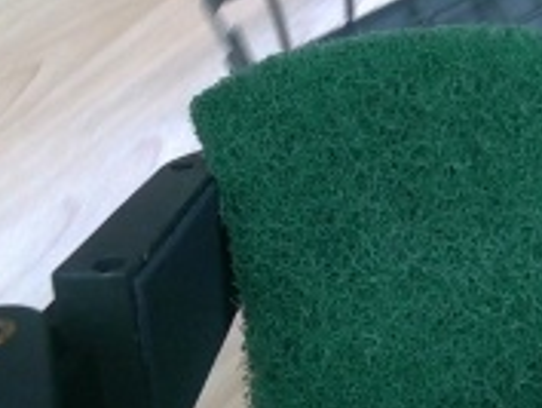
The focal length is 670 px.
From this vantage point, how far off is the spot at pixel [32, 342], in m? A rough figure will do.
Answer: 0.07 m.
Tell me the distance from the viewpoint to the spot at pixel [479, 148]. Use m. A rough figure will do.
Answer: 0.08 m.
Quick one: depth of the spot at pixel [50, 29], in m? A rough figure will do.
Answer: 0.32 m.
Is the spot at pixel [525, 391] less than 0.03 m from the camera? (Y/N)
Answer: N.
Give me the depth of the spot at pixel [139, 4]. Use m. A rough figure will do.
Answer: 0.32 m.
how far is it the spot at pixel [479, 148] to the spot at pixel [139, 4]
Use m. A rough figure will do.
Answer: 0.27 m.
